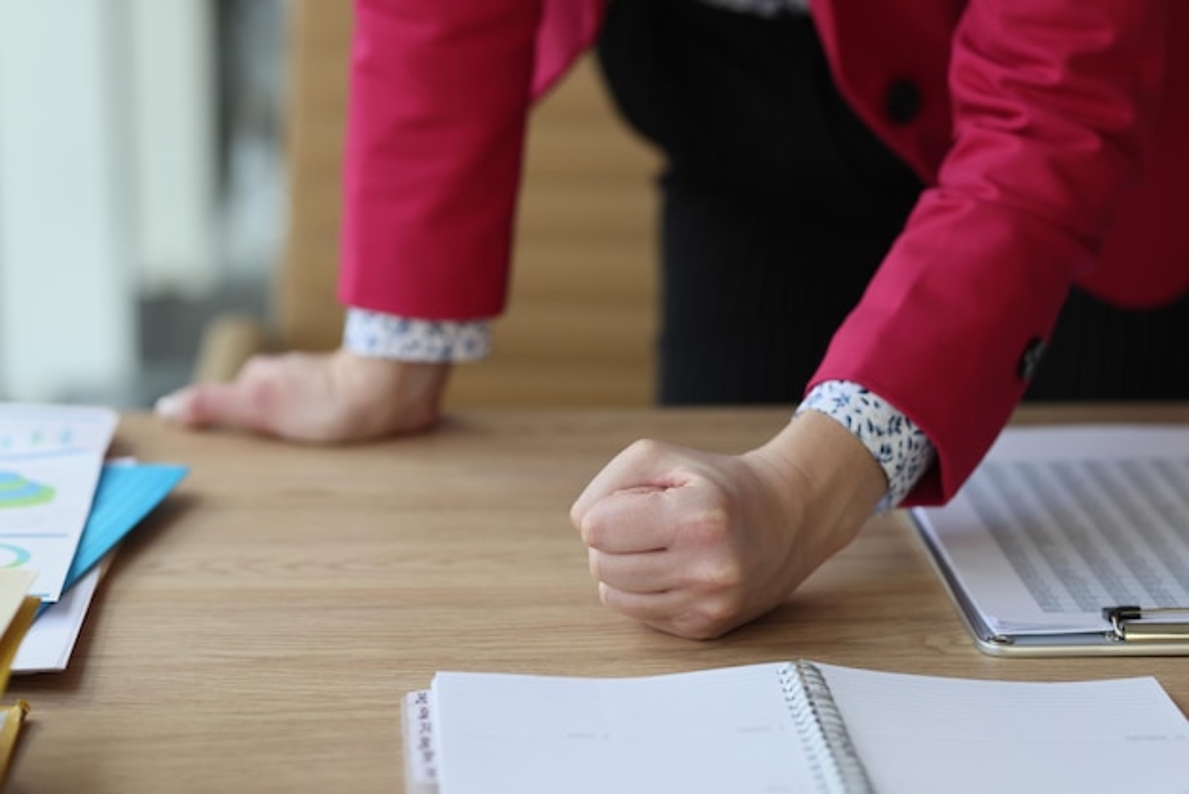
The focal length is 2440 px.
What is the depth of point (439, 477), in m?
1.41
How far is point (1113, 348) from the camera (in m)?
1.69
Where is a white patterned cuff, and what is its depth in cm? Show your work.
Pixel: (415, 337)
Edge pixels: (342, 333), (490, 342)
Apparent size = sqrt((490 - 342)^2 + (342 - 333)^2) = 148 px
Physical size: about 9.0 cm
Depth = focal length * physical size / apparent size = 2440 * 9.0 / 148 = 148.4 cm
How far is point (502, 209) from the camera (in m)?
1.49
